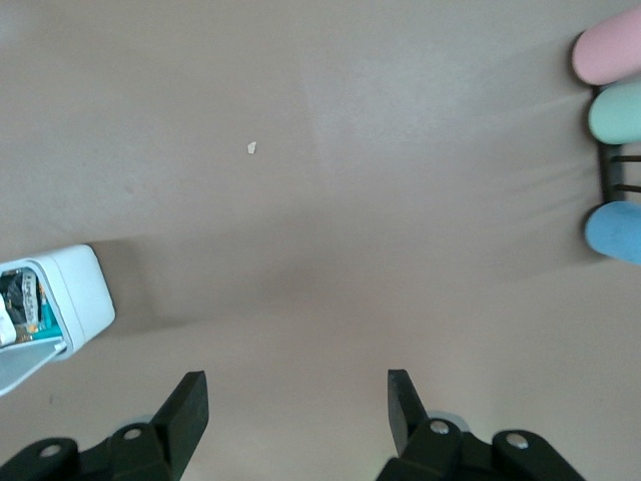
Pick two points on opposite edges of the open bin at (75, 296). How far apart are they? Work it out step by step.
Real span: about 14.7 cm
Opposite edges: (34, 257), (59, 360)
Span in pixels = sqrt((59 - 34)^2 + (360 - 257)^2) = 106 px
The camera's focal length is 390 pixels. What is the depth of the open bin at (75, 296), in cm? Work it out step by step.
Distance from the camera = focal length * real span / span in pixels = 390 * 14.7 / 106 = 54.1 cm
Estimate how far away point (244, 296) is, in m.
0.623
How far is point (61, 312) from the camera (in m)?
0.524
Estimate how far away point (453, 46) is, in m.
0.514
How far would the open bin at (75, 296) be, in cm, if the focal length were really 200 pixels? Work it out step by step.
Distance from the camera = focal length * real span / span in pixels = 200 * 14.7 / 106 = 27.7 cm
